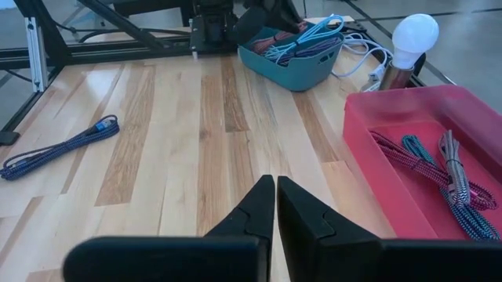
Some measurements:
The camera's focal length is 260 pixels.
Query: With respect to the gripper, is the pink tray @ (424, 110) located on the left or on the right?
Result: Right.
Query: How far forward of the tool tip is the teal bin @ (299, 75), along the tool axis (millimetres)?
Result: About 385 millimetres.
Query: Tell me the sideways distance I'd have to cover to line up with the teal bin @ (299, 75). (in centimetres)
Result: 7.6 centimetres right.
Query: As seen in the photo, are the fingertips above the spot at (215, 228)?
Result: Yes.
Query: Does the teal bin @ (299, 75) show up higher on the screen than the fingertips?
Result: Yes.
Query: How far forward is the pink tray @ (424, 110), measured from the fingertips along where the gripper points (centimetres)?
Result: About 31.2 centimetres.
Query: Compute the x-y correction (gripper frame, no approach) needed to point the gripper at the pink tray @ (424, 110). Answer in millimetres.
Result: 272 millimetres right, 42 millimetres down.
